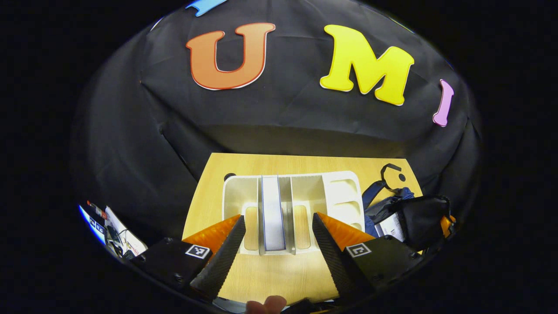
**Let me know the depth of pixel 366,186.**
49.6 centimetres.

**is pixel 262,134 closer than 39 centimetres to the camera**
Nope.

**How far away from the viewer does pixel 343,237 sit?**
8.6 centimetres.

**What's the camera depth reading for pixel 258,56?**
27.3 centimetres.

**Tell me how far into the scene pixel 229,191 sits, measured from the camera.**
30.8 centimetres.

